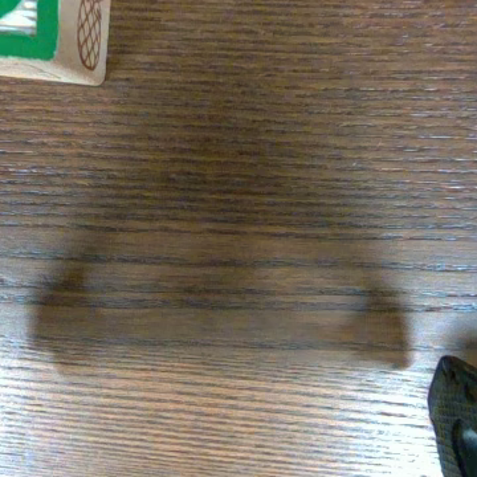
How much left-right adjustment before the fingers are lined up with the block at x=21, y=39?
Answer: 25 mm left
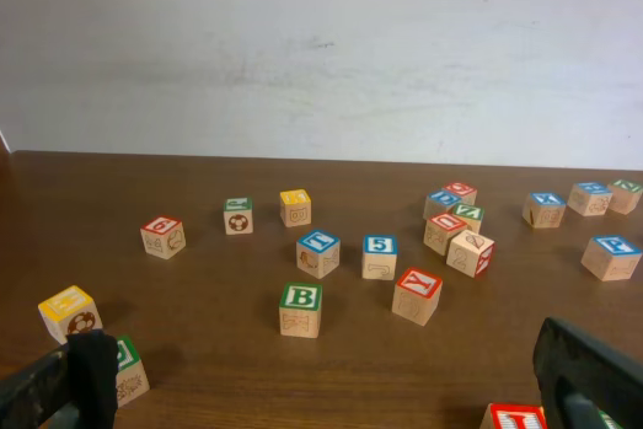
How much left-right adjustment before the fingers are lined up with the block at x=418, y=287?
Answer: 86 mm right
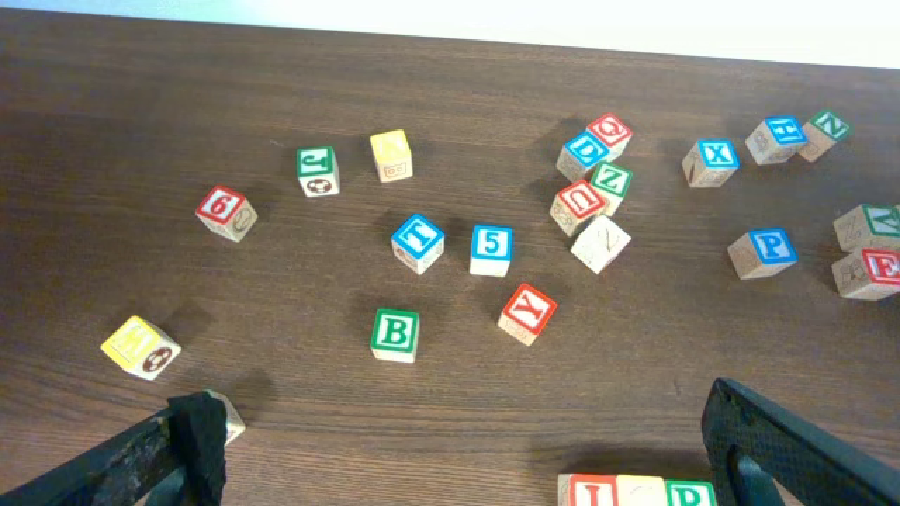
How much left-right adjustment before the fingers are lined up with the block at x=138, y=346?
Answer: 217 mm left
